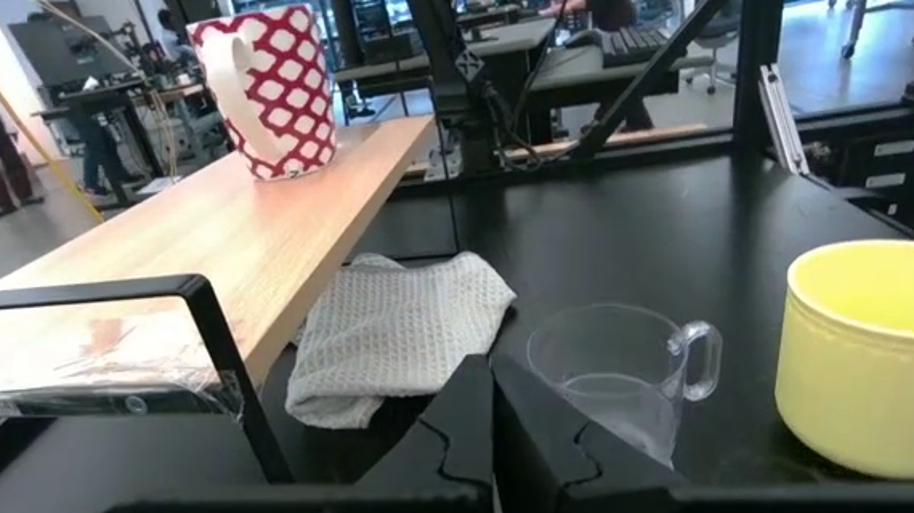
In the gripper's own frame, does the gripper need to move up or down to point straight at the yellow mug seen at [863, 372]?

down

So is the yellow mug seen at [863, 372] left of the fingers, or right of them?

right

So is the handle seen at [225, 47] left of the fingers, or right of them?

left

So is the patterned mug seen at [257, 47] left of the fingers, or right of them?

left

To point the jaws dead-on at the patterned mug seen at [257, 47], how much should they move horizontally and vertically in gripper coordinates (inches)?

left: 4.9, then up: 3.5

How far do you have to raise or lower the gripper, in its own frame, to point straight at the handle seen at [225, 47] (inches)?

up: 3.5

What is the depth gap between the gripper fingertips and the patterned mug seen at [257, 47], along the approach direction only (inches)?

9.9

